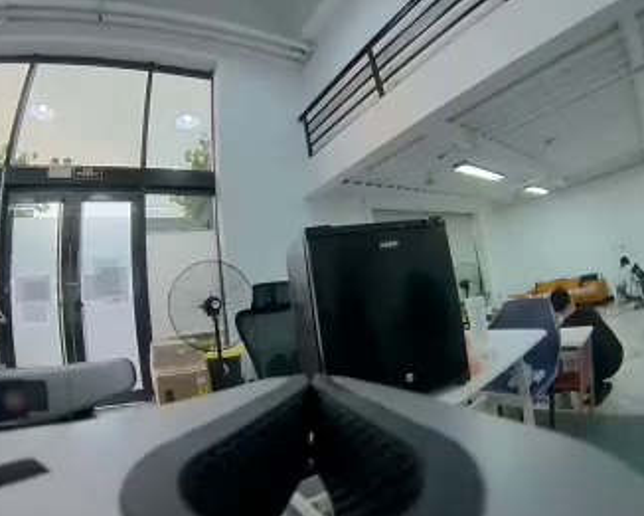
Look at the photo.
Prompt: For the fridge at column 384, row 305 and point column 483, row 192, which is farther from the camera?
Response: point column 483, row 192

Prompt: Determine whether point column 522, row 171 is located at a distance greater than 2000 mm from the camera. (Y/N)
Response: Y

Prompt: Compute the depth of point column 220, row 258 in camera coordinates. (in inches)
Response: 145.6

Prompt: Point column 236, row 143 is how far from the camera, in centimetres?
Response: 376.3

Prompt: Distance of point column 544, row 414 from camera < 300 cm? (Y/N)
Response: Y

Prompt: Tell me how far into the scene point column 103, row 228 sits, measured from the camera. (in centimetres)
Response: 298.4

